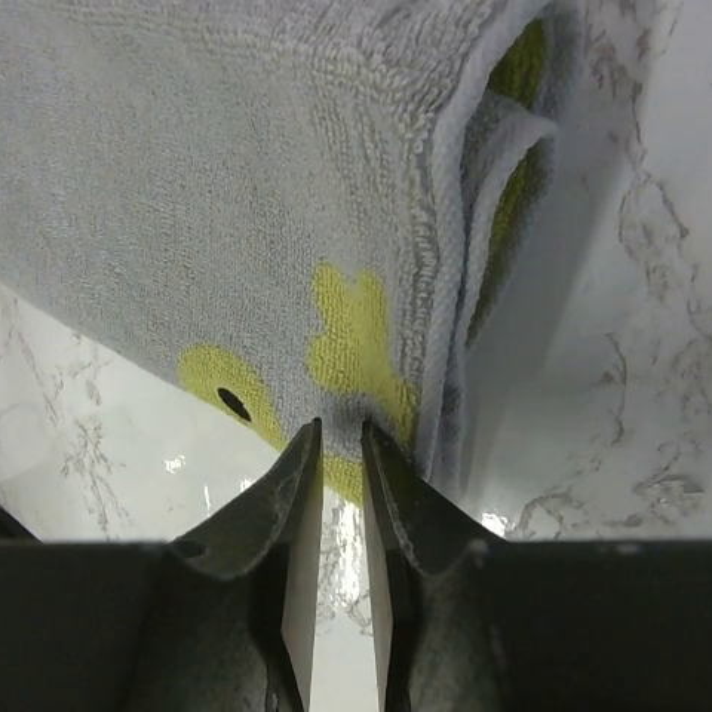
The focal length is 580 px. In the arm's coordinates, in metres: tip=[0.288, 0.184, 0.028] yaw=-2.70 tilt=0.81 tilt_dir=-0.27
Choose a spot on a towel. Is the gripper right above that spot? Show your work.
Towel: at (273, 199)
Spot straight below the gripper: (341, 438)
Error right in the picture ≈ -0.015 m
Error up in the picture ≈ 0.059 m
Picture right, in the arm's axes = (cos(yaw), sin(yaw)) = (cos(-2.70), sin(-2.70)) = (-0.904, -0.427)
Picture up, in the arm's axes = (-sin(yaw), cos(yaw)) = (0.427, -0.904)
Move = error right * picture right + error up * picture up = -0.015 * (-0.904, -0.427) + 0.059 * (0.427, -0.904) = (0.039, -0.047) m
Goal = tip + move = (0.288, 0.184) + (0.039, -0.047) = (0.327, 0.137) m
Distance to move = sqrt(0.039^2 + (-0.047)^2) = 0.061 m
Lined up (within 0.02 m)? 0.061 >= 0.02, so no
